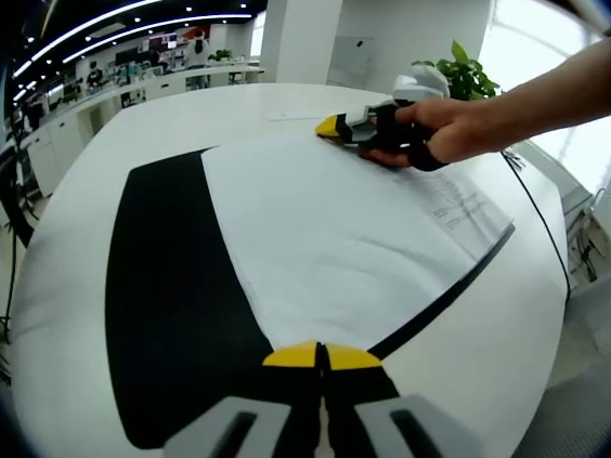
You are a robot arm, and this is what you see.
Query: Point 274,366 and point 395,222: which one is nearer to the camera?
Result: point 274,366
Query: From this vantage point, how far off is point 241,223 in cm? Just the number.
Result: 18.7
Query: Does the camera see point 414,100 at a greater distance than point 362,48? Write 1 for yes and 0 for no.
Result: 0
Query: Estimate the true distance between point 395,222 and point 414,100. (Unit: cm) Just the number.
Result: 16.0
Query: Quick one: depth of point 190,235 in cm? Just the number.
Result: 17.3
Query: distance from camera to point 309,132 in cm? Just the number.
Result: 35.3
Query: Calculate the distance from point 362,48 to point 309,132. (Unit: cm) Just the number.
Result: 326.1
